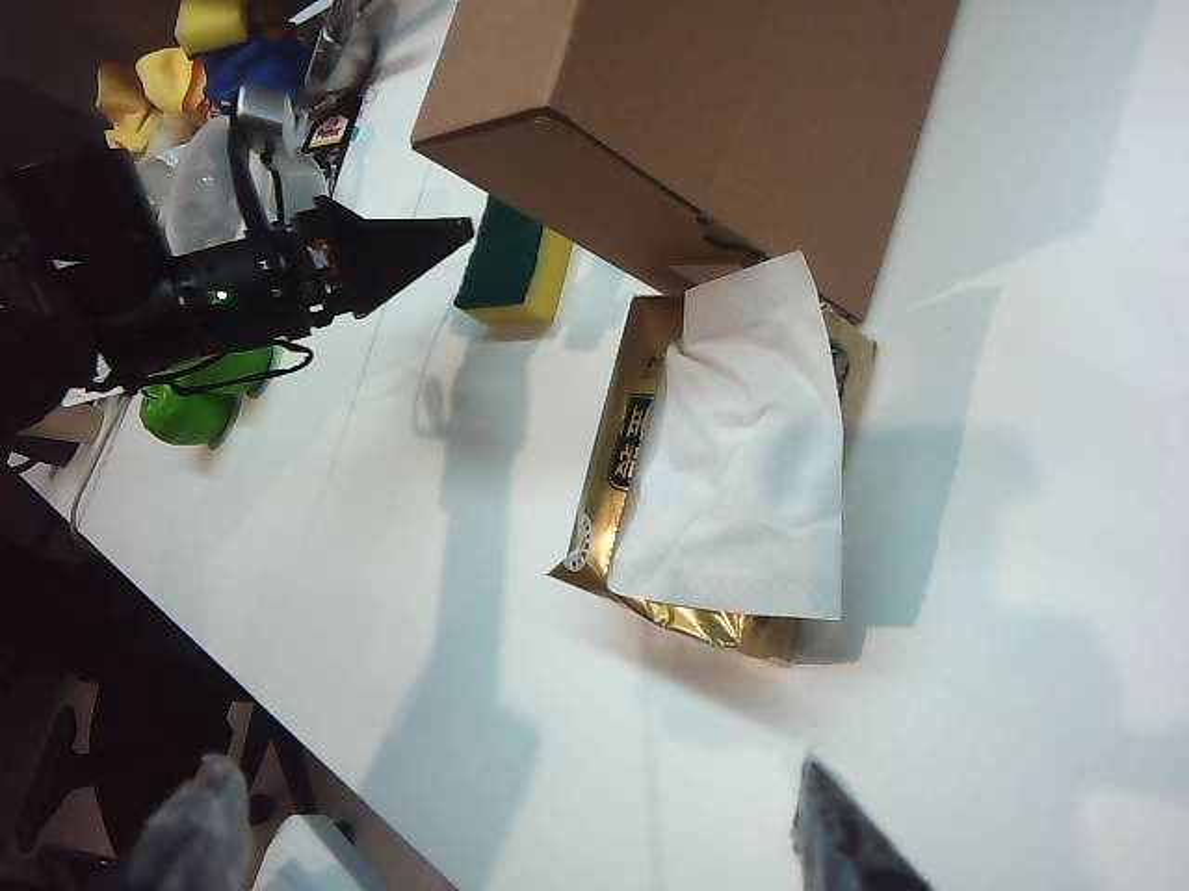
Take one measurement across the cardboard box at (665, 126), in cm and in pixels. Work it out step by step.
Actual span ~ 19.6 cm
Edges: (426, 95), (910, 159)
Apparent span = sqrt((910 - 426)**2 + (159 - 95)**2) = 488 px
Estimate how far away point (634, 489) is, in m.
0.334
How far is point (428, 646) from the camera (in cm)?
51.1
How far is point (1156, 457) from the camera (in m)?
0.264
